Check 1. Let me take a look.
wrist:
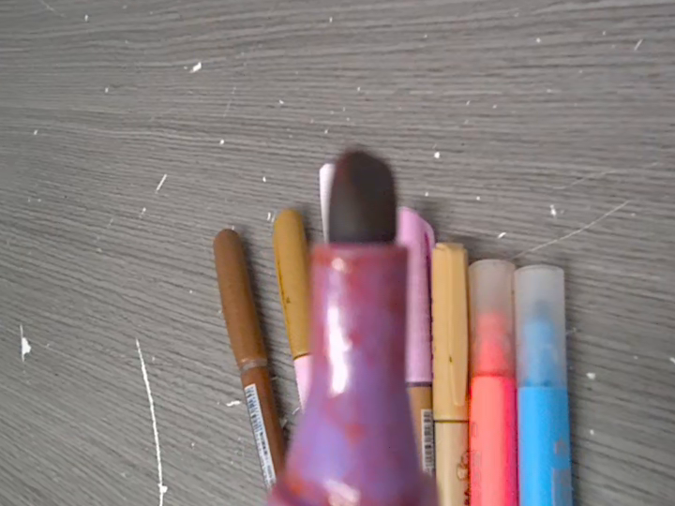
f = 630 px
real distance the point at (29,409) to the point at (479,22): 30 centimeters
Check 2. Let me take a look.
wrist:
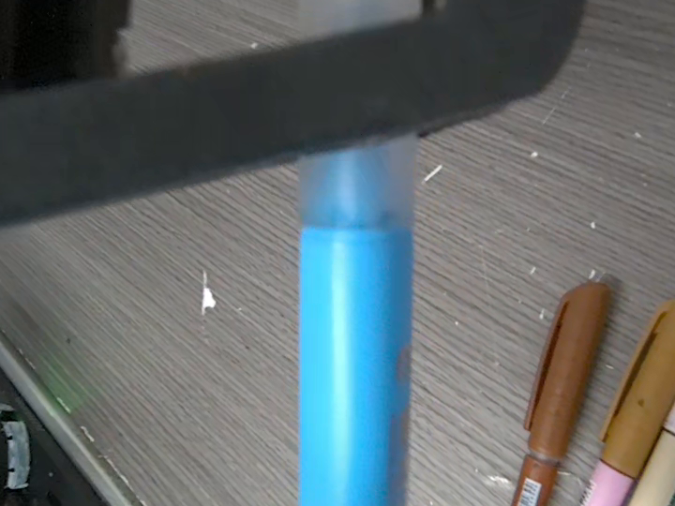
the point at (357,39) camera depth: 6 centimeters
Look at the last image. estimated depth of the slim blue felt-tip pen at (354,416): 8 centimeters
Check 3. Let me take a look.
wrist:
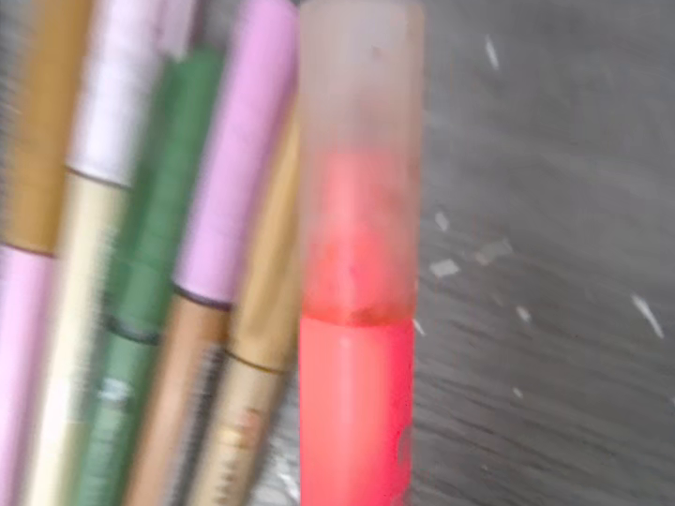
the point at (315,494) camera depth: 8 centimeters
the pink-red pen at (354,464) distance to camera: 8 centimeters
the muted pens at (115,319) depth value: 14 centimeters
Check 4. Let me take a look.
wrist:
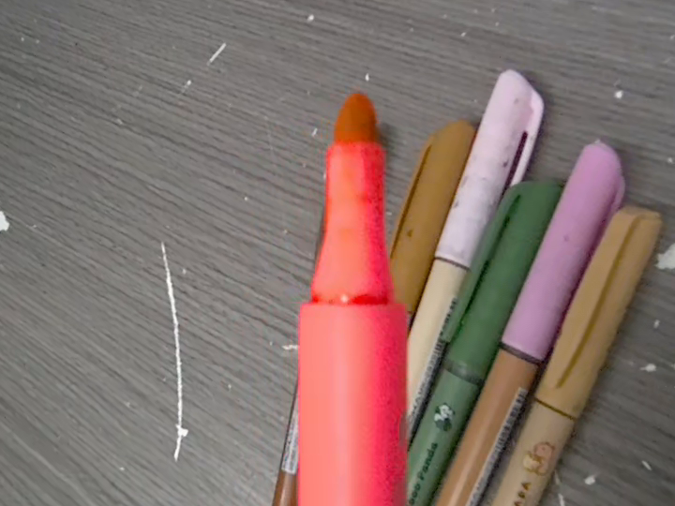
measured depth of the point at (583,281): 17 centimeters
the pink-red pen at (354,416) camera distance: 8 centimeters
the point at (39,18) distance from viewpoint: 31 centimeters
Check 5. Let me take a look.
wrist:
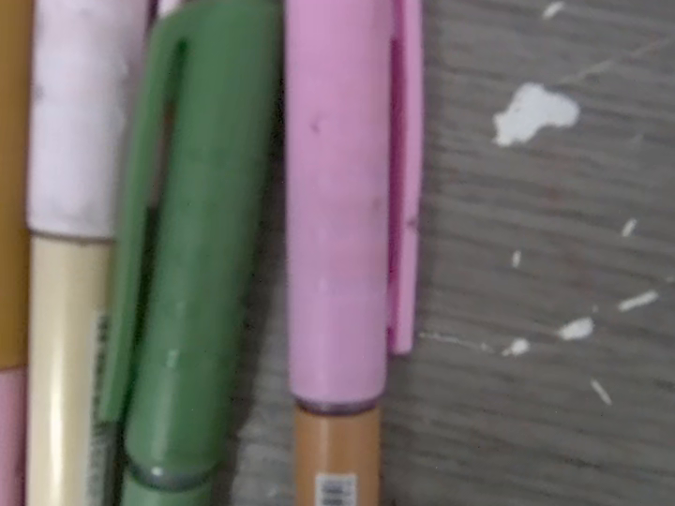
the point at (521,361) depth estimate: 9 centimeters
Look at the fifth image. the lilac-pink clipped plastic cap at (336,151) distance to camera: 7 centimeters
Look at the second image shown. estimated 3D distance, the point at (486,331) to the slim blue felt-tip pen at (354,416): 17 centimeters
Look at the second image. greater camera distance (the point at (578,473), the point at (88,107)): the point at (578,473)
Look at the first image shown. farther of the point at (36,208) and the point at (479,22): the point at (36,208)
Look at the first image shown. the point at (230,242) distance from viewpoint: 27 centimeters
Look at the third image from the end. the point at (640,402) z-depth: 13 centimeters
